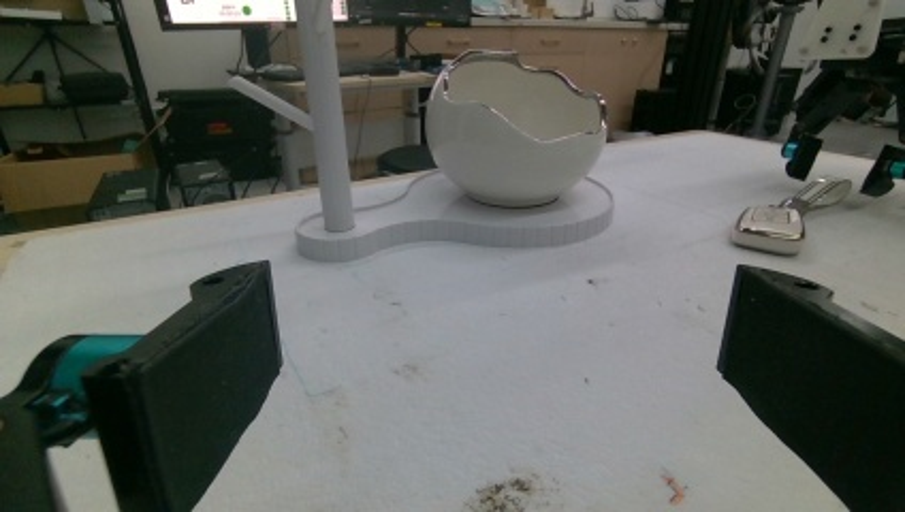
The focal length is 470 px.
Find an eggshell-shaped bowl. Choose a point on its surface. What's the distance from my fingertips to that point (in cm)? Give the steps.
Where the fingertips would meet: pixel (492, 286), depth ≈ 11.4 cm
Eggshell-shaped bowl: pixel (524, 146), depth ≈ 30.0 cm
Forward = object depth - fingertip depth = 30.0 - 11.4 = 18.6 cm
Right of the fingertips ≈ 3.6 cm
Down from the fingertips ≈ -7.9 cm
Total distance = √(forward² + right² + down²) = √(18.6² + 3.6² + (-7.9)²) = 20.5 cm
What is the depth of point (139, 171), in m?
1.54
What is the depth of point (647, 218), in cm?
37.0
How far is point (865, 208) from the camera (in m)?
0.40
